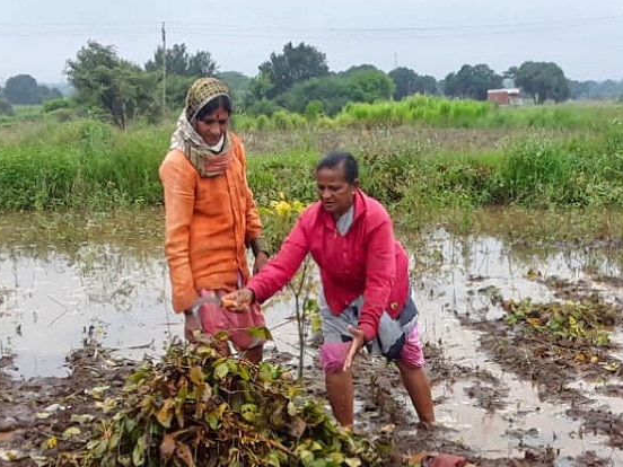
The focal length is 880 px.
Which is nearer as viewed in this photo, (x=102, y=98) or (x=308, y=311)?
(x=308, y=311)

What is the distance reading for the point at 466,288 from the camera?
819 cm

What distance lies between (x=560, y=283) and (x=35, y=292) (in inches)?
197

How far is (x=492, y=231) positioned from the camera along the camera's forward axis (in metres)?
11.0

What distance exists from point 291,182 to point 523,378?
7221mm

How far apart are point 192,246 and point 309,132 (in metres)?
17.6

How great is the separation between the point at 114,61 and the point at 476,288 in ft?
88.5

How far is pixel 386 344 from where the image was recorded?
14.4 feet

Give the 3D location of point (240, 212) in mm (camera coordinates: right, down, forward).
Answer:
(-352, -98, 4584)

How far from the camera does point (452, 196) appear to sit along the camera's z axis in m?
12.2

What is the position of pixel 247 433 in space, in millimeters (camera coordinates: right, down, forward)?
(-272, 856, 3718)

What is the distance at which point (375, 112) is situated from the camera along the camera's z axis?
2684 centimetres

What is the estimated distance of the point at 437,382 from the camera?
564cm

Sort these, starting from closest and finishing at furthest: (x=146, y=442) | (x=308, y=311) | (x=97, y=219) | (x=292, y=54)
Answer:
1. (x=146, y=442)
2. (x=308, y=311)
3. (x=97, y=219)
4. (x=292, y=54)

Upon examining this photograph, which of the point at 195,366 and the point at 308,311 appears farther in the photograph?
the point at 308,311

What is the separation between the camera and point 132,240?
1107 cm

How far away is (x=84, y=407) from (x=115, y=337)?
168 cm

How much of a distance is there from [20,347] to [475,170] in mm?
7959

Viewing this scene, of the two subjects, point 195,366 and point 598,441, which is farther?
point 598,441

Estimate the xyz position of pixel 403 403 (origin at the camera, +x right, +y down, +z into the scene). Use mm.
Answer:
(574, 1062, 5383)

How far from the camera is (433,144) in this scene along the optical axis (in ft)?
51.9

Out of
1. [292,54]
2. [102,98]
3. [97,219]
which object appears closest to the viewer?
[97,219]

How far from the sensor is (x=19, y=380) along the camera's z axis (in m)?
6.13
